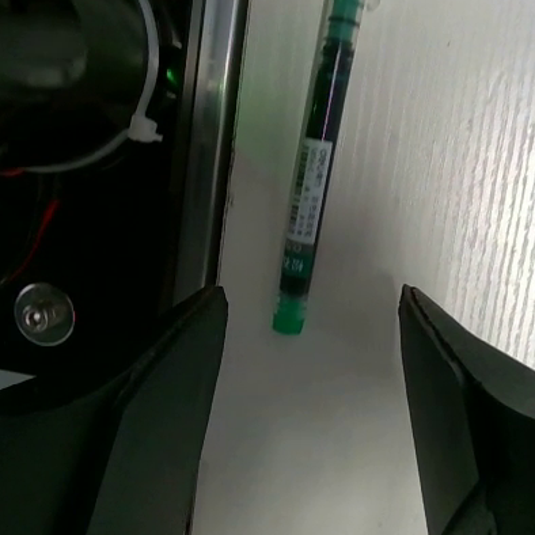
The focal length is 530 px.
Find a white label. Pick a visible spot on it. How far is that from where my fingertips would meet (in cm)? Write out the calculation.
Where the fingertips would meet: at (311, 299), depth: about 14.9 cm
White label: at (314, 163), depth: about 15.6 cm
Forward = object depth - fingertip depth = 15.6 - 14.9 = 0.7 cm
Right of the fingertips: about 0.0 cm
Down from the fingertips: about -3.9 cm
Distance = sqrt(forward^2 + right^2 + down^2) = sqrt(0.7^2 + 0.0^2 + (-3.9)^2) = 4.0 cm
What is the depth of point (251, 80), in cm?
15.7
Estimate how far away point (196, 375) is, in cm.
11.7
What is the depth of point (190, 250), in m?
0.164
